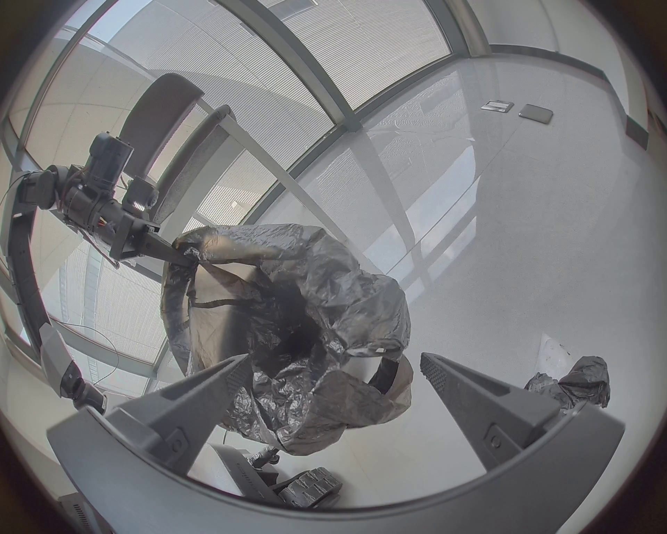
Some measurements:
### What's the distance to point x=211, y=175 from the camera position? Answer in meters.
0.288 meters.

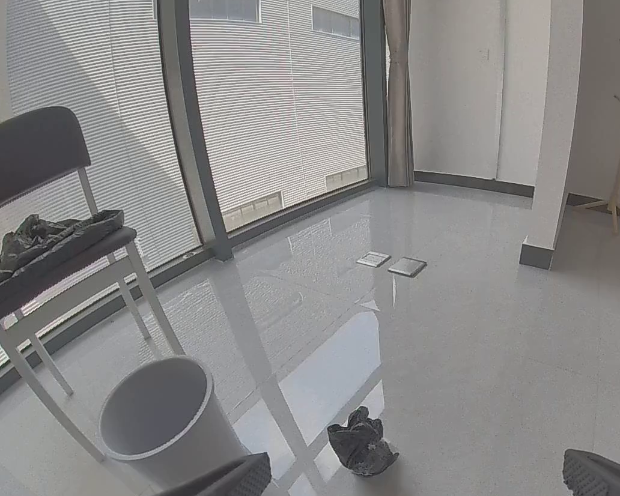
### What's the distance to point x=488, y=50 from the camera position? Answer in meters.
1.873 meters.

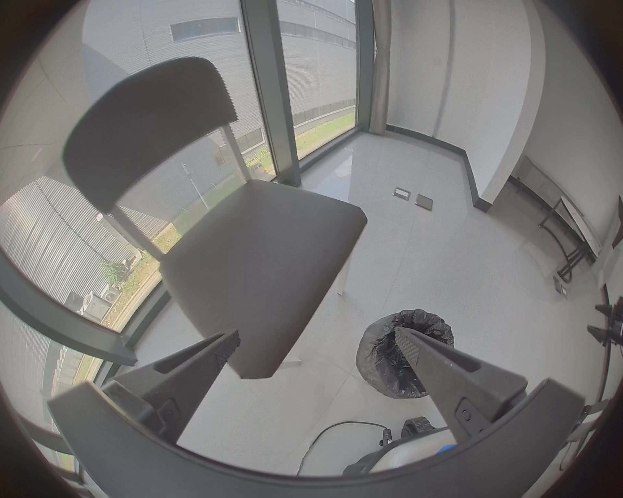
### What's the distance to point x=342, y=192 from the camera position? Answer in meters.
0.890 meters.

